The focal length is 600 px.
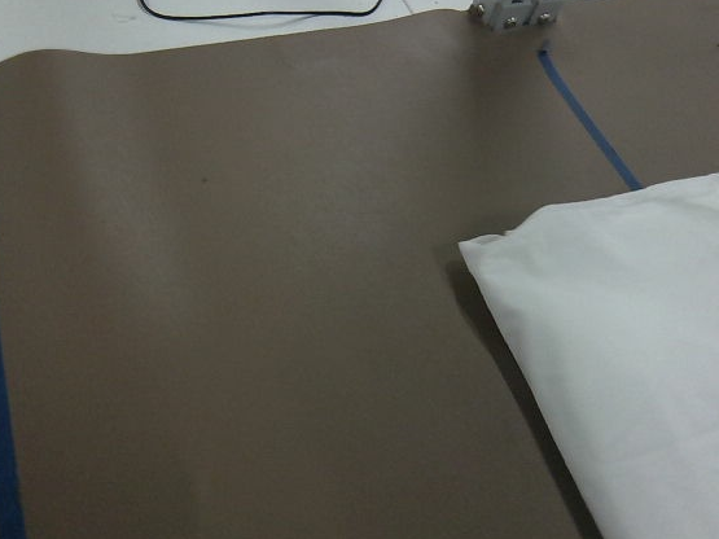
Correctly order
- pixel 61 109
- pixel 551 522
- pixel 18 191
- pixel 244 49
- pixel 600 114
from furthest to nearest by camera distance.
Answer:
pixel 600 114, pixel 244 49, pixel 61 109, pixel 18 191, pixel 551 522

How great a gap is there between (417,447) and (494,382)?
0.057 m

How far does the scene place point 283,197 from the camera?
0.360m

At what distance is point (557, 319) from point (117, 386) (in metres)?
0.238

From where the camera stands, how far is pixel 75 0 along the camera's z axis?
22.25 inches

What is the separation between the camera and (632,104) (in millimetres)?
462

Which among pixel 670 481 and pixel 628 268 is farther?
pixel 628 268

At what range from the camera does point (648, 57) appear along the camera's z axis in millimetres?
497

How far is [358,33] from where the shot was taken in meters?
0.449

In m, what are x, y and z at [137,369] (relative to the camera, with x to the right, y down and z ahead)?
(-0.107, 0.049, 0.292)

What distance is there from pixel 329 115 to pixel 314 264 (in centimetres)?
11.8

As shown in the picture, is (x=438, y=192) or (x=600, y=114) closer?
(x=438, y=192)

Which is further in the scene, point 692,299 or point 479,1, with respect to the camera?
point 479,1

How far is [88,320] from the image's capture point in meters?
0.300

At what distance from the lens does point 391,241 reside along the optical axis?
357 millimetres

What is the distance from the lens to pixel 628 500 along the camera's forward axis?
0.983ft

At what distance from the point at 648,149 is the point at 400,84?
0.613ft

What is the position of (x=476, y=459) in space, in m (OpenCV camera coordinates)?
(0.057, 0.093, 0.298)

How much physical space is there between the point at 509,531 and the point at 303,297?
0.153m

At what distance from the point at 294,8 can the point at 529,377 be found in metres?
0.465

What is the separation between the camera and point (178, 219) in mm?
339

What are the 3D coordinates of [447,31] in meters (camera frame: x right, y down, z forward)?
(0.069, -0.185, 0.466)

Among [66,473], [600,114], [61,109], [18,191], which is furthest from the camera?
[600,114]
